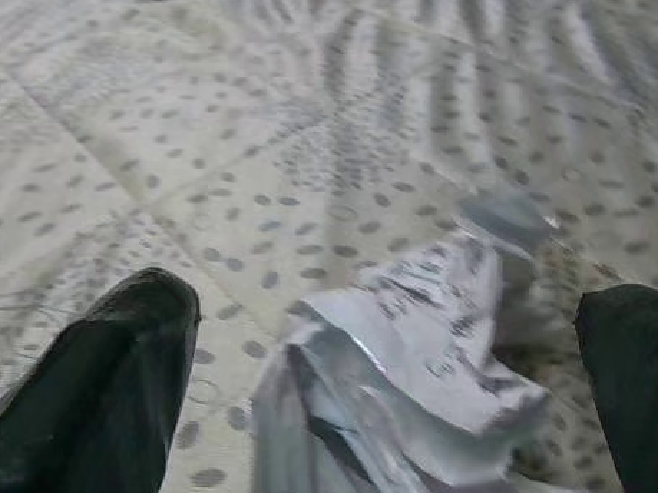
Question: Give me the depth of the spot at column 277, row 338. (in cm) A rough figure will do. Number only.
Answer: 18

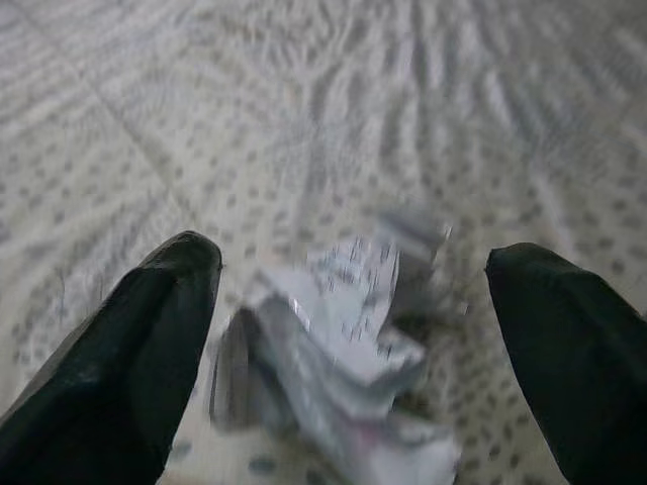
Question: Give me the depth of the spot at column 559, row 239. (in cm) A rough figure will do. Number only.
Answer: 20

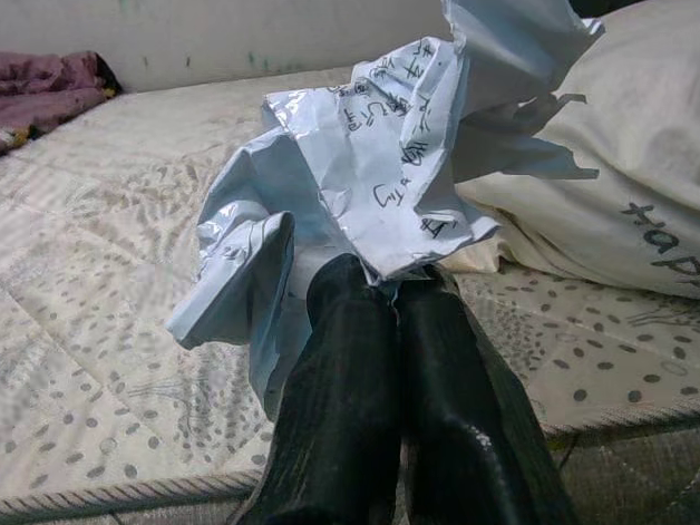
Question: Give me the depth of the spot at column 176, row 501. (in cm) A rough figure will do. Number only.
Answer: 21

